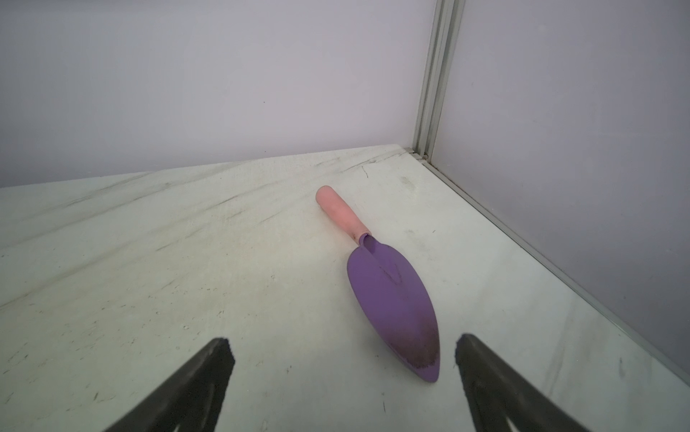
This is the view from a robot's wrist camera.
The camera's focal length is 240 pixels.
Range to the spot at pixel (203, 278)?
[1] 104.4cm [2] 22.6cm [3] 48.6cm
[2] 22.6cm
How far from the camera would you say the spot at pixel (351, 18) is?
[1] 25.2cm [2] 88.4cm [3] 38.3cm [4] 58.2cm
[3] 38.3cm
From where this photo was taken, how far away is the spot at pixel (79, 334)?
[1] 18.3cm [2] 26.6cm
[1] 18.3cm
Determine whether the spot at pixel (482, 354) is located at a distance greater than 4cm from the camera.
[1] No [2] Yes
[2] Yes
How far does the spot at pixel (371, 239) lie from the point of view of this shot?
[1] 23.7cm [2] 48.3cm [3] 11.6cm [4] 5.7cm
[1] 23.7cm
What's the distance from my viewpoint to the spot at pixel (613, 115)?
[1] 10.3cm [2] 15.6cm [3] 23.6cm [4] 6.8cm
[3] 23.6cm
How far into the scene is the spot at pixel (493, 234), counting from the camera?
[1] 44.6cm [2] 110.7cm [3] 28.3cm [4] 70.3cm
[3] 28.3cm
